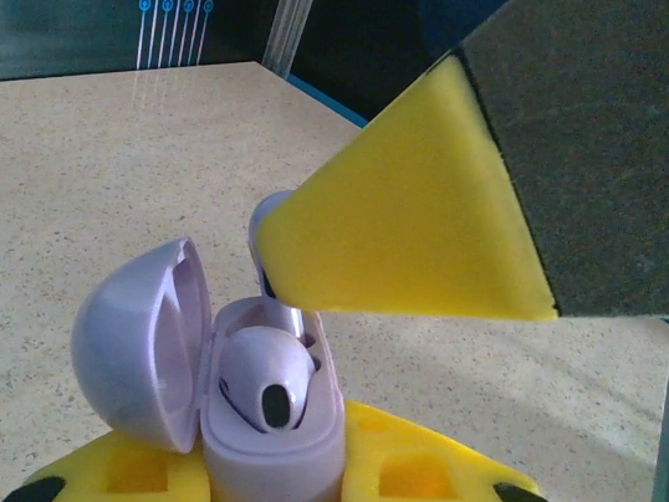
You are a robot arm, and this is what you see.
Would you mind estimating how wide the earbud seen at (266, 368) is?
1.3 centimetres
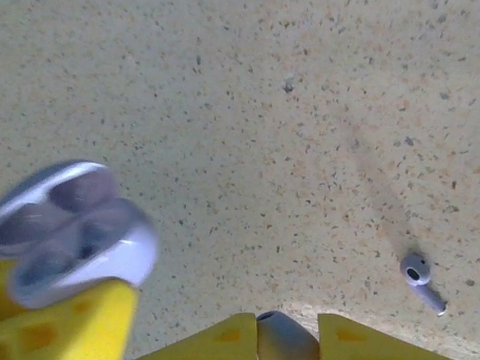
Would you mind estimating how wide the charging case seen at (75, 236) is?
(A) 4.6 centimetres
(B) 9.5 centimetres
A
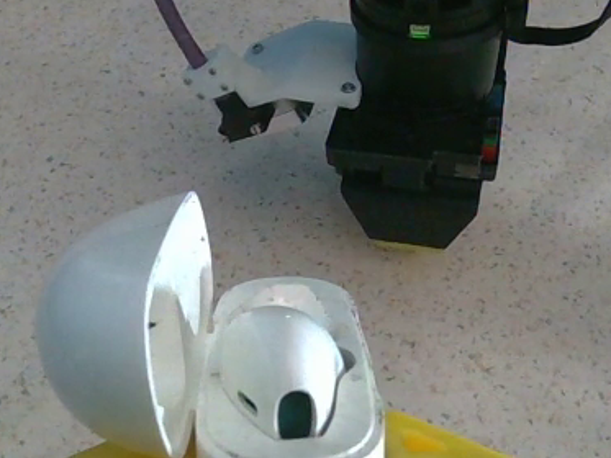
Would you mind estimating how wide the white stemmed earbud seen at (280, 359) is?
1.3 centimetres
